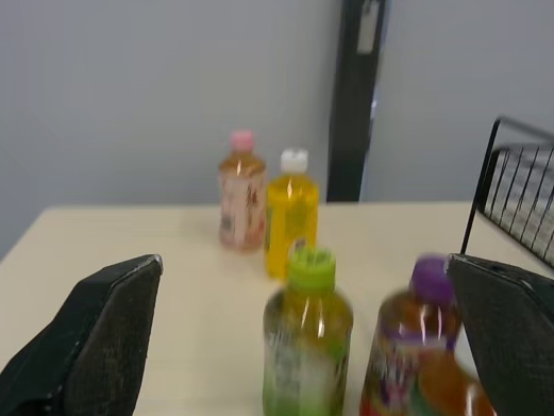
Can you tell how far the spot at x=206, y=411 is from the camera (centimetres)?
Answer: 33.5
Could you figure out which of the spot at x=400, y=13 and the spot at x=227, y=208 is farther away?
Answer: spot at x=400, y=13
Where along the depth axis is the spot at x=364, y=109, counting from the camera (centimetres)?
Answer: 69.8
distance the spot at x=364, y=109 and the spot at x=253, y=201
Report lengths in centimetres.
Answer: 28.9
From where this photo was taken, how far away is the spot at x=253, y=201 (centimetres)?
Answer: 52.6
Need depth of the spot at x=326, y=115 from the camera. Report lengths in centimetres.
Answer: 72.3
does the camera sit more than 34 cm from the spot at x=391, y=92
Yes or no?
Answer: yes
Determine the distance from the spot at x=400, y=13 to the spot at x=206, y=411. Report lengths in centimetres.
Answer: 63.6
